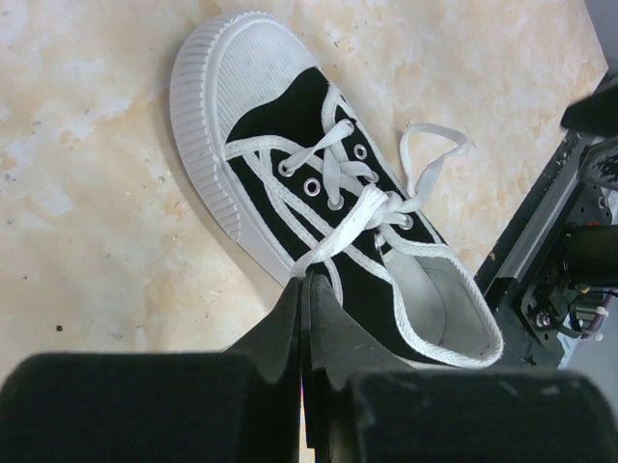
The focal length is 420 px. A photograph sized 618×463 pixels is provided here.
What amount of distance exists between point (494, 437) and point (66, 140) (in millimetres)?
220

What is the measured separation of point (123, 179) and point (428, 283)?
191 millimetres

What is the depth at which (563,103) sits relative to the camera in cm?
44.9

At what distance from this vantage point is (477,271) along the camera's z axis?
36.5 cm

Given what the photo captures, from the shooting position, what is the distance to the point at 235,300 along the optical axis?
0.242 m

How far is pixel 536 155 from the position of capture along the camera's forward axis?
16.45 inches

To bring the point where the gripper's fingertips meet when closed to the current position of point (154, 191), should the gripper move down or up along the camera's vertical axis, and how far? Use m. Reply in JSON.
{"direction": "up", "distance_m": 0.040}

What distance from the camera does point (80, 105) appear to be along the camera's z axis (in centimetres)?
20.1

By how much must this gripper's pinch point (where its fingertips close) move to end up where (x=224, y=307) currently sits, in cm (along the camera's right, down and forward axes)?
(-4.8, 2.4, 8.9)

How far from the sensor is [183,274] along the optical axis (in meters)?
0.226

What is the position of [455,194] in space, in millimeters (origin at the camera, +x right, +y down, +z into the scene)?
(122, -31, 349)

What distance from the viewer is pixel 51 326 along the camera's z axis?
0.193 m

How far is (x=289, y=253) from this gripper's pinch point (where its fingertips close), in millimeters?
71

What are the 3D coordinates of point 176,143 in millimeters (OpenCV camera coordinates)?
(-69, -46, 215)

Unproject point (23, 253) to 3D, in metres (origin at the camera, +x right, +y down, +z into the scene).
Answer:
(-0.130, 0.010, 0.188)

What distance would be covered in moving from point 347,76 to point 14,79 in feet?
0.637

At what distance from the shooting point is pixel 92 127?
0.204 metres

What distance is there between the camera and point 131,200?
8.39 inches

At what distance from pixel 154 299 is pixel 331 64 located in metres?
0.190

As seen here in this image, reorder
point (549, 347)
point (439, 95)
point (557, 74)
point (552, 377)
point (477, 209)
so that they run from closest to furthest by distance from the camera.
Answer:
1. point (552, 377)
2. point (439, 95)
3. point (477, 209)
4. point (549, 347)
5. point (557, 74)

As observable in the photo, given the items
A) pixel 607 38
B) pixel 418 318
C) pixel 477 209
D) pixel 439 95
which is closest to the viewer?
pixel 418 318

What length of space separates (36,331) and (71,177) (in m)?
0.073

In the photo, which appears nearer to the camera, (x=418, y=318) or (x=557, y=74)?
(x=418, y=318)

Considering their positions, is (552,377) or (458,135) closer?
(552,377)

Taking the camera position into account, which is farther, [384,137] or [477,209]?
[477,209]

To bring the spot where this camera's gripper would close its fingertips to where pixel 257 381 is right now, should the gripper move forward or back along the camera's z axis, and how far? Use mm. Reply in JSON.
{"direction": "back", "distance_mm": 113}

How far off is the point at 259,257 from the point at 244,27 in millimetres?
119
